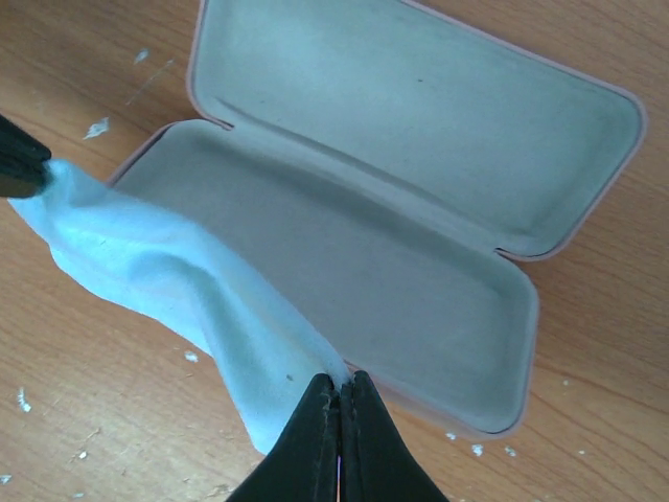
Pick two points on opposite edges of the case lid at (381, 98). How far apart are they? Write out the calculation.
Actual span ~ 17.0 cm
Edge pixels: (200, 24), (603, 190)
Span in pixels = sqrt((603 - 200)**2 + (190 - 24)**2) = 436 px
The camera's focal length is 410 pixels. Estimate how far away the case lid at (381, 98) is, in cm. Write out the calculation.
Depth = focal length * actual span / span in pixels = 410 * 17.0 / 436 = 16.0 cm
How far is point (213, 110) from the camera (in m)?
0.17
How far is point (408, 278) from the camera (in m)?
0.16
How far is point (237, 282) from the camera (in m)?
0.11
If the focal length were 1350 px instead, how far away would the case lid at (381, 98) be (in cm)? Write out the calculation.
Depth = focal length * actual span / span in pixels = 1350 * 17.0 / 436 = 52.6 cm
